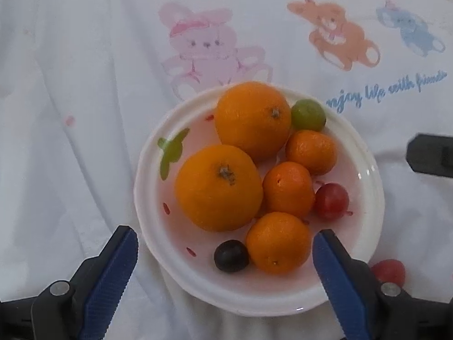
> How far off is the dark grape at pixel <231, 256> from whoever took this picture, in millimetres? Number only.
184
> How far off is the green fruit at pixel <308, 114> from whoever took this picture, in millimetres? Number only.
228
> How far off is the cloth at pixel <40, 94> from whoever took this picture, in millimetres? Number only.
235
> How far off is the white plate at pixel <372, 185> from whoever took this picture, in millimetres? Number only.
212
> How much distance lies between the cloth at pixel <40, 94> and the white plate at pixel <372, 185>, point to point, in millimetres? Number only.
323
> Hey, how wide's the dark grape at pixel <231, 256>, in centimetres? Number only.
2.4
